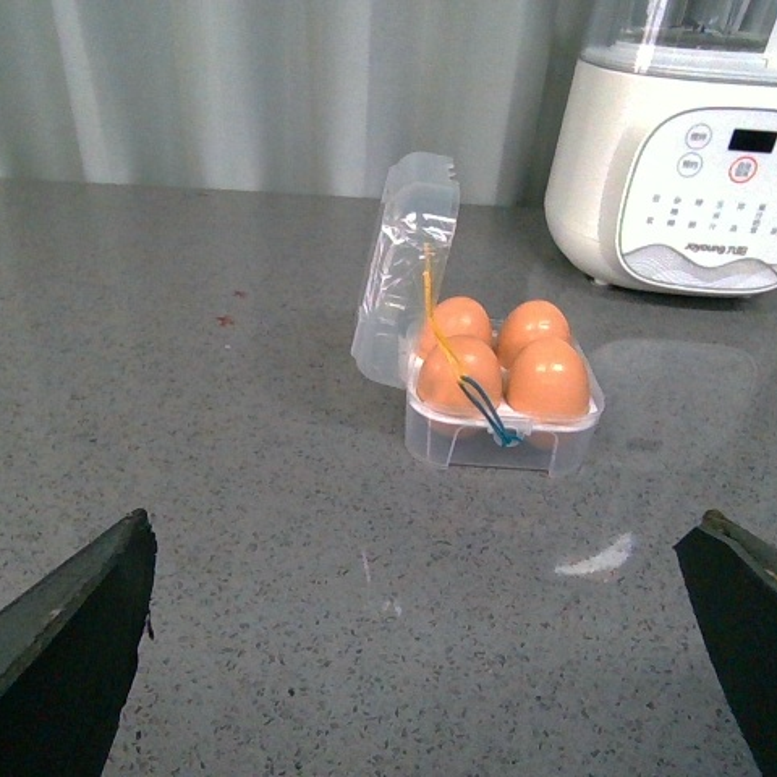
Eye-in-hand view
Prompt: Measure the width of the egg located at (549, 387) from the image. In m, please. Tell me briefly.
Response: About 0.038 m, judging by the image.

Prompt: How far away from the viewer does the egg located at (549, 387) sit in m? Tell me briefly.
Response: Approximately 0.310 m.

